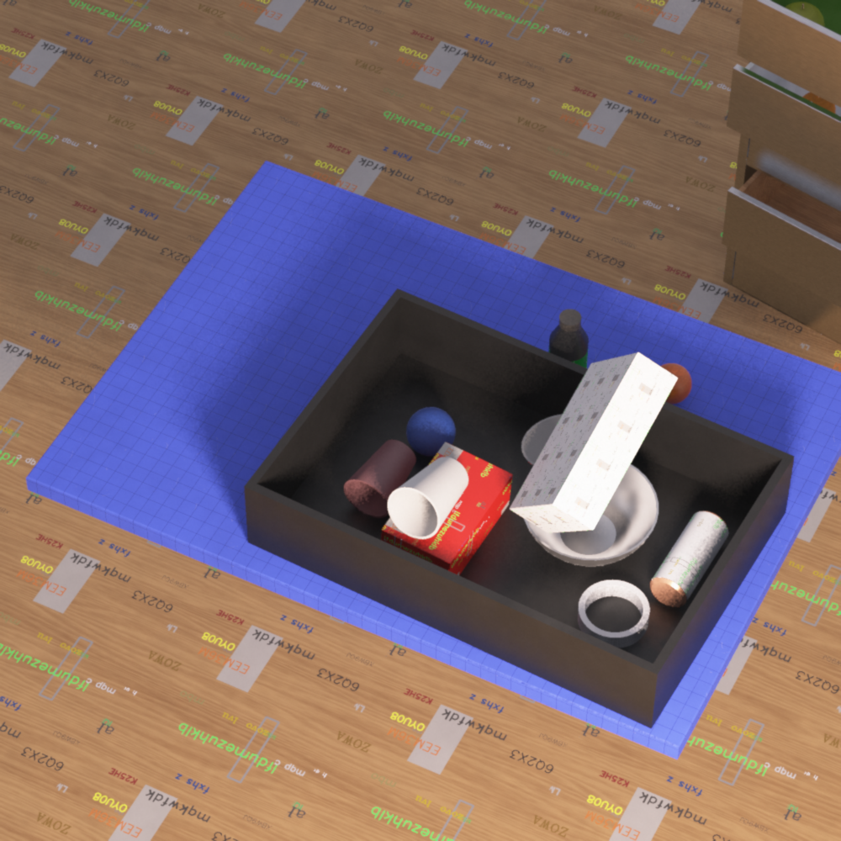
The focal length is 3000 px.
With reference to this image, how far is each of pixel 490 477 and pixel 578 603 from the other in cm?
20.5

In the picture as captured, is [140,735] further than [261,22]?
No

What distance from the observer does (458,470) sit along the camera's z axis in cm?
390.2

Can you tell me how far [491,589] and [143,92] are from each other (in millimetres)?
1957

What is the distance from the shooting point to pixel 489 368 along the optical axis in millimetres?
4114

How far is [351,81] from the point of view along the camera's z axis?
5.611m

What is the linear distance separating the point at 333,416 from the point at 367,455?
7.3cm

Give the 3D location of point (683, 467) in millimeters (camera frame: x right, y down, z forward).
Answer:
(355, 63, 4043)

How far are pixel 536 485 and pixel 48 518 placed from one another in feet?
4.439

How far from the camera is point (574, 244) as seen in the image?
5.347 metres

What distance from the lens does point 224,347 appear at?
420.3 centimetres

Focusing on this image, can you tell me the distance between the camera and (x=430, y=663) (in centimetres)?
476.3

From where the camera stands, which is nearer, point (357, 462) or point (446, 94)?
point (357, 462)

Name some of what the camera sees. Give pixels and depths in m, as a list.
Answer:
- box (593, 443): 3.739 m
- ball (430, 431): 4.026 m

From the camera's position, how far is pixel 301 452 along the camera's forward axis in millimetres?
3995

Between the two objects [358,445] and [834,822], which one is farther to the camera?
[834,822]

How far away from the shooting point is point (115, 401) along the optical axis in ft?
13.581

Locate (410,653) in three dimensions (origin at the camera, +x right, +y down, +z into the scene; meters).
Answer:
(-0.015, 0.372, 4.775)
